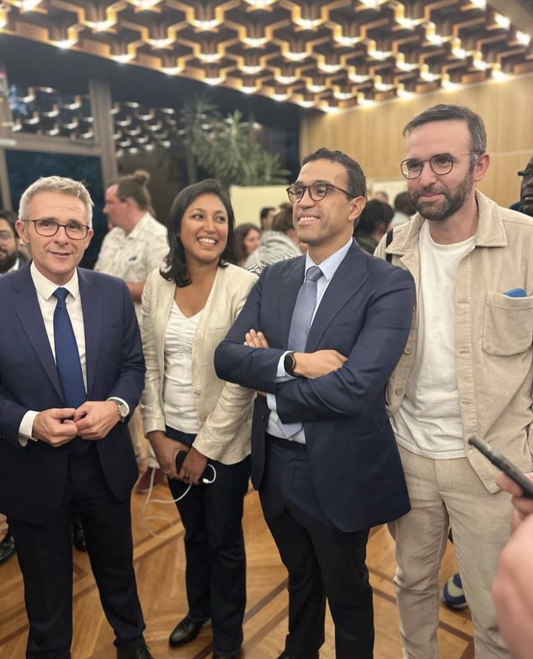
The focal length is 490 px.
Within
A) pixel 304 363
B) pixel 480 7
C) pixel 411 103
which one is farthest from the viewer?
pixel 411 103

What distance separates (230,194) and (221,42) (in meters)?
2.12

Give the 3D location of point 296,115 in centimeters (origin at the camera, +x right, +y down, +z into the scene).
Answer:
(64, -459, 1045)

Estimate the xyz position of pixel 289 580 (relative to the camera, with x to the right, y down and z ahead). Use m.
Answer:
(0.08, 0.87, 1.68)

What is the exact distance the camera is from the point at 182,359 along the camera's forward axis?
1.79 metres

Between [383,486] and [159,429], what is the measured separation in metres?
0.86

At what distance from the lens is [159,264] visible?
9.95 feet

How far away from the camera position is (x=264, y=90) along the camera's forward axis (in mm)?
8508

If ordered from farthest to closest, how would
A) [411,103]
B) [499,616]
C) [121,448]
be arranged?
1. [411,103]
2. [121,448]
3. [499,616]

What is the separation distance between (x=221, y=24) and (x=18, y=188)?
11.1ft

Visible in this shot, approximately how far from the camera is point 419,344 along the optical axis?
4.83 ft

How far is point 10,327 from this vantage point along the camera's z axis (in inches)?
58.7

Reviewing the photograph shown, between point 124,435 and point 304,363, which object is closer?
point 304,363

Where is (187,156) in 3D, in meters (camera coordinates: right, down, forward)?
(-1.39, -3.05, 8.60)

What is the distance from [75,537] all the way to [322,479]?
6.08 feet

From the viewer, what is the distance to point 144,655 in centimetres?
181

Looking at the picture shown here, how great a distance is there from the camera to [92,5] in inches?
203

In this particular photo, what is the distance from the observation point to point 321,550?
1491 millimetres

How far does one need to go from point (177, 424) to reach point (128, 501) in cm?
31

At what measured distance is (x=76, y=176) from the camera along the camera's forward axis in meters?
7.43

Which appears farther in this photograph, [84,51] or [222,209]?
[84,51]

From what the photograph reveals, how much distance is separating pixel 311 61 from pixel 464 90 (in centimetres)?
314

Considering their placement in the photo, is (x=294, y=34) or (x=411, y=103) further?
(x=411, y=103)
